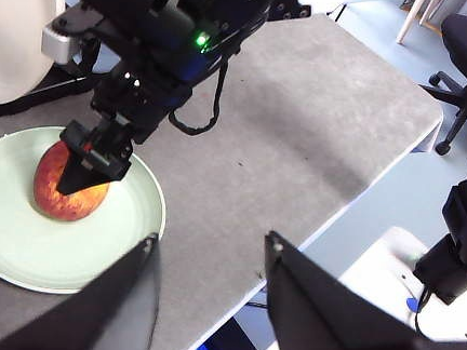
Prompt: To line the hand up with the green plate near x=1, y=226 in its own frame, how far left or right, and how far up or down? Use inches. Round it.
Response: 8 inches to the left; 6 inches down

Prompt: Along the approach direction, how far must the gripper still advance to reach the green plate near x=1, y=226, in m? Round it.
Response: 0.31 meters

